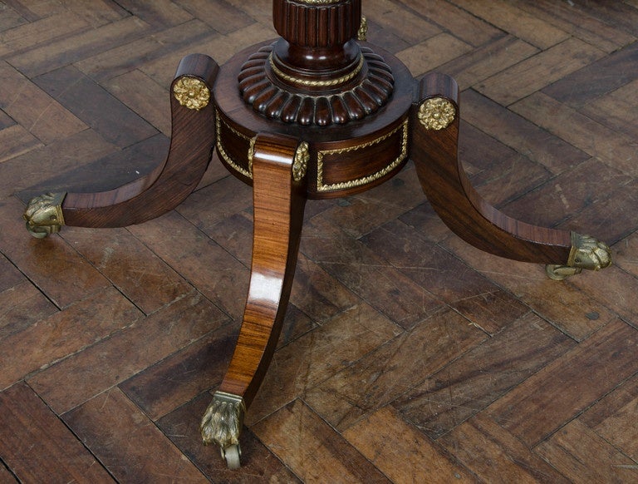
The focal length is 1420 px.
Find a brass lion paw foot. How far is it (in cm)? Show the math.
Pixel: (224, 426)
Edge pixels: (222, 392), (229, 468)
Apparent span = √((229 − 222)² + (468 − 392)²) = 76 px
Actual span ≈ 9.2 cm
Depth = focal length × actual span ÷ apparent span = 1420 × 9.2 ÷ 76 = 171.9 cm
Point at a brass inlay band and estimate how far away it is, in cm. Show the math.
Pixel: (316, 81)
Edge pixels: (272, 71), (355, 76)
Apparent span = √((355 − 272)² + (76 − 71)²) = 83 px
Actual span ≈ 10.4 cm
Depth = focal length × actual span ÷ apparent span = 1420 × 10.4 ÷ 83 = 177.9 cm
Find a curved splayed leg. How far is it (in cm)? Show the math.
Pixel: (263, 284)
Edge pixels: (228, 464), (291, 140)
Apparent span = √((291 − 228)² + (464 − 140)²) = 330 px
Actual span ≈ 40.9 cm
Depth = focal length × actual span ÷ apparent span = 1420 × 40.9 ÷ 330 = 176.0 cm
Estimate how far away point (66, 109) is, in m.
2.332
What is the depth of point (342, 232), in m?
2.085
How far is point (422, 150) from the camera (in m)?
1.856
